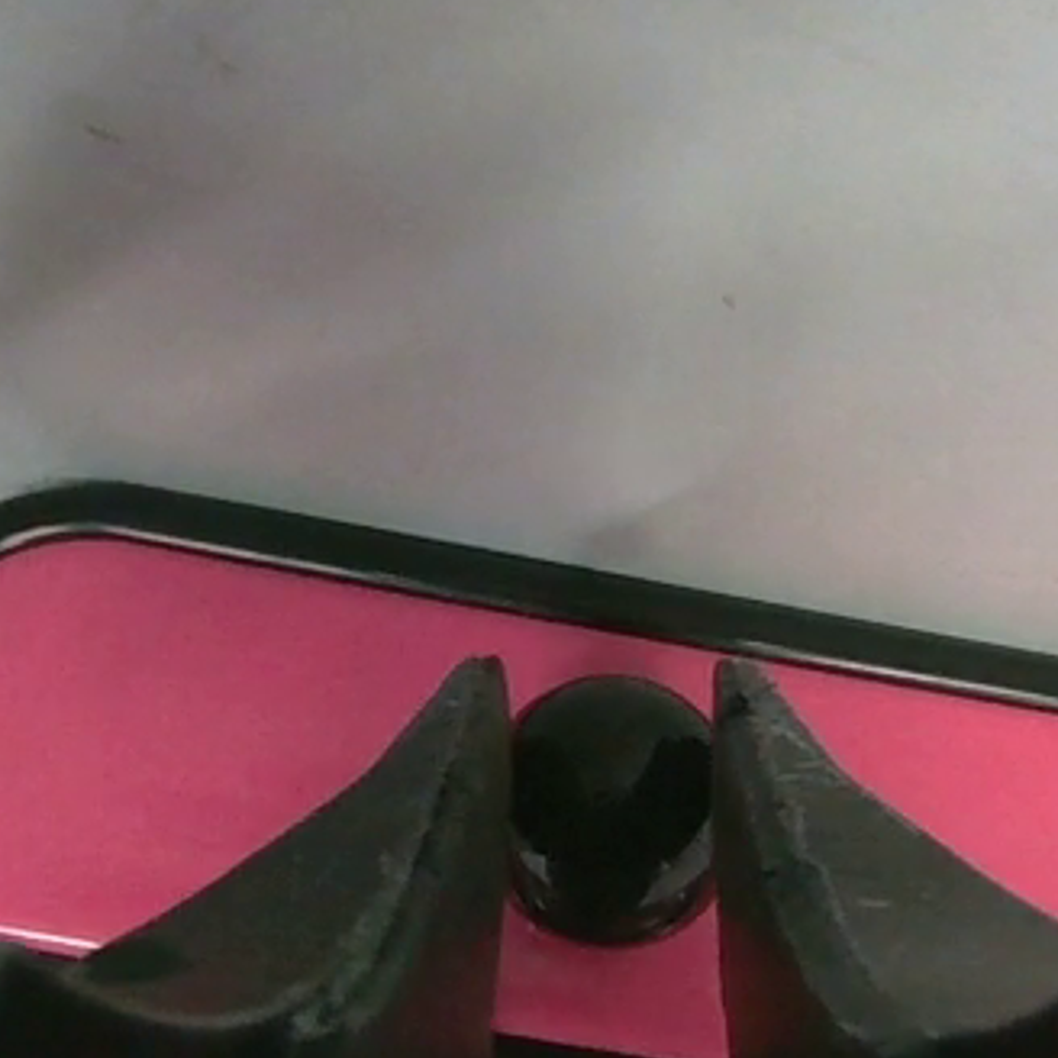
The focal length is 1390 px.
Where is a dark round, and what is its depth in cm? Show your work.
Location: (614, 737)
Endpoints: (612, 678), (612, 943)
Size in pixels = 943 - 678 = 265 px
True size ≈ 2.8 cm
Distance from the camera = focal length × true size / size in pixels = 1390 × 2.8 / 265 = 14.7 cm
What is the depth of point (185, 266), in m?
0.129
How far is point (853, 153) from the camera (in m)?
0.100
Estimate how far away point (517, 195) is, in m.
0.111
